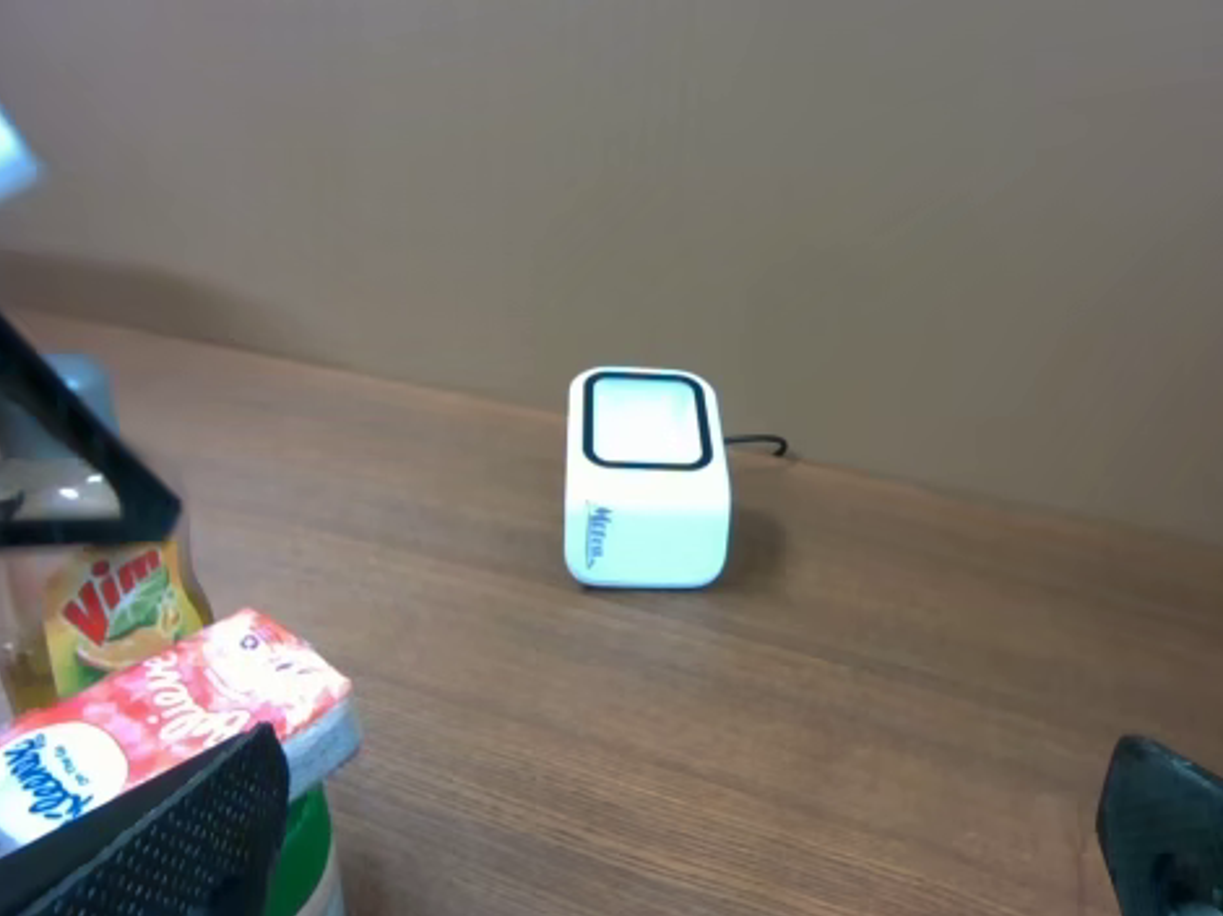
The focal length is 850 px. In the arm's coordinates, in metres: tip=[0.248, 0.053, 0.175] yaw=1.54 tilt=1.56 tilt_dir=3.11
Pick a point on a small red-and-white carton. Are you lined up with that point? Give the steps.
Small red-and-white carton: at (238, 677)
Going straight down, the gripper lands: below the image
Offset right in the image ≈ -0.111 m
Offset up in the image ≈ 0.102 m
Image right, in the arm's axes = (cos(yaw), sin(yaw)) = (cos(1.54), sin(1.54)) = (0.031, 1.000)
Image up, in the arm's axes = (-sin(yaw), cos(yaw)) = (-1.000, 0.031)
Move = offset right * image right + offset up * image up = -0.111 * (0.031, 1.000) + 0.102 * (-1.000, 0.031) = (-0.105, -0.108) m
Target = tip + move = (0.248, 0.053) + (-0.105, -0.108) = (0.143, -0.055) m
Length of the move = sqrt((-0.105)^2 + (-0.108)^2) = 0.151 m
Lined up (within 0.02 m)? 0.151 >= 0.02, so no
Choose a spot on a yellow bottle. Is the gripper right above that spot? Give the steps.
Yellow bottle: at (87, 607)
Going straight down, the gripper lands: below the image
Offset right in the image ≈ -0.187 m
Offset up in the image ≈ 0.151 m
Image right, in the arm's axes = (cos(yaw), sin(yaw)) = (cos(1.54), sin(1.54)) = (0.031, 1.000)
Image up, in the arm's axes = (-sin(yaw), cos(yaw)) = (-1.000, 0.031)
Move = offset right * image right + offset up * image up = -0.187 * (0.031, 1.000) + 0.151 * (-1.000, 0.031) = (-0.157, -0.182) m
Target = tip + move = (0.248, 0.053) + (-0.157, -0.182) = (0.091, -0.129) m
Length of the move = sqrt((-0.157)^2 + (-0.182)^2) = 0.240 m
Lined up (within 0.02 m)? 0.240 >= 0.02, so no
